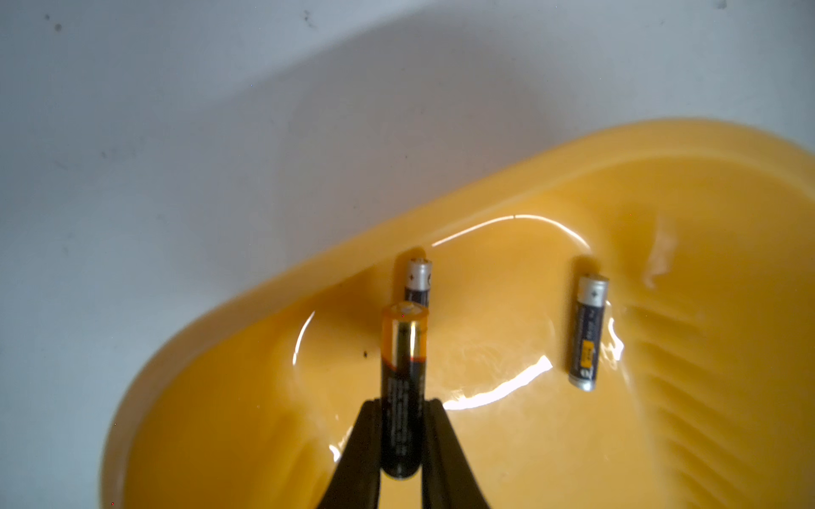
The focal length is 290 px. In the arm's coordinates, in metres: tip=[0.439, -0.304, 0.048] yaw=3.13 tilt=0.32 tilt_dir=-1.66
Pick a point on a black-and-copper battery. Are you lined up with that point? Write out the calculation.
Black-and-copper battery: pixel (406, 315)
Spot straight below the gripper: (404, 411)
Gap right in the picture ≈ 0.000 m
Gap up in the picture ≈ 0.035 m
Picture right, in the arm's axes = (cos(yaw), sin(yaw)) = (cos(3.13), sin(3.13)) = (-1.000, 0.012)
Picture up, in the arm's axes = (-sin(yaw), cos(yaw)) = (-0.012, -1.000)
Move = gap right × picture right + gap up × picture up = 0.000 × (-1.000, 0.012) + 0.035 × (-0.012, -1.000) = (0.000, -0.035) m
New position = tip + move = (0.439, -0.304) + (0.000, -0.035) = (0.439, -0.339) m
Distance to move = √(0.000² + (-0.035)²) = 0.035 m
Lined up (within 0.02 m)? 0.035 ≥ 0.02, so no
